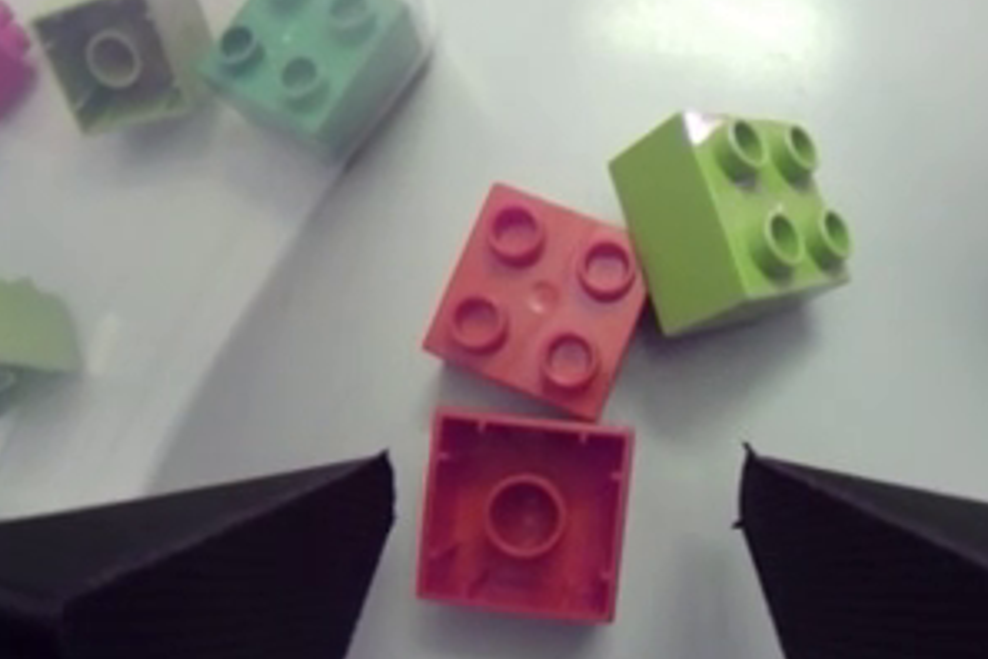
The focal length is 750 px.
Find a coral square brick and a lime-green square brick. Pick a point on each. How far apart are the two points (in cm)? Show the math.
Coral square brick: at (537, 301), depth: about 12.4 cm
Lime-green square brick: at (730, 221), depth: about 11.1 cm
Offset in the image plane: about 3.2 cm
Depth offset = 12.4 - 11.1 = 1.3 cm
Total distance = sqrt(offset in the image plane^2 + depth offset^2) = sqrt(3.2^2 + 1.3^2) = 3.5 cm
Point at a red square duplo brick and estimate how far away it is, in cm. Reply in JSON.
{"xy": [523, 517], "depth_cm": 11.9}
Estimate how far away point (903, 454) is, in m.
0.133
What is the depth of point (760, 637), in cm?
12.8
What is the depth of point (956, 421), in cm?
13.4
